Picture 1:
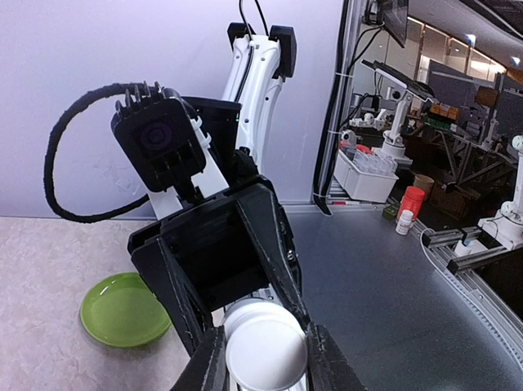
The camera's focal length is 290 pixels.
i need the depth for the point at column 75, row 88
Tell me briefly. Somewhere near 52.6 centimetres.
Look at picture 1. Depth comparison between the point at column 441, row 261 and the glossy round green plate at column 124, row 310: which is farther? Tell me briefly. That's the point at column 441, row 261.
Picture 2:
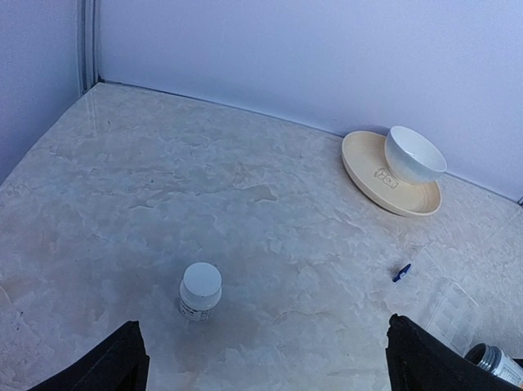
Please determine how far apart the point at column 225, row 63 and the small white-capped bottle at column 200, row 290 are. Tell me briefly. I get 40.4 centimetres.
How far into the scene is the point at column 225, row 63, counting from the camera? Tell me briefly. About 46.7 centimetres.
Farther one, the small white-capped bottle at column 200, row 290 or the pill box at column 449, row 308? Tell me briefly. The pill box is further.
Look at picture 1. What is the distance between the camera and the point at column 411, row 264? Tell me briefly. Around 57.4 centimetres.
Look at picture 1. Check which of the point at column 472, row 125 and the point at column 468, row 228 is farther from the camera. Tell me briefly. The point at column 472, row 125 is more distant.
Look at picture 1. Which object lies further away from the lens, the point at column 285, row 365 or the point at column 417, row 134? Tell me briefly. the point at column 417, row 134
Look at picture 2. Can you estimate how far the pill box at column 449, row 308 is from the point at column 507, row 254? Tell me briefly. Straight line: 28.0 centimetres.
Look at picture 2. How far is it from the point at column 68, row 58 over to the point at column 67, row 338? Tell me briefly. ~46.3 centimetres
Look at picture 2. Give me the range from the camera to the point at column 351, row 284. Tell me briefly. About 30.4 centimetres.
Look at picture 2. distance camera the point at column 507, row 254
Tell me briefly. Approximately 42.9 centimetres.
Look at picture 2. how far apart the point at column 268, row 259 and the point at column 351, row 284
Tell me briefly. Looks like 9.8 centimetres.
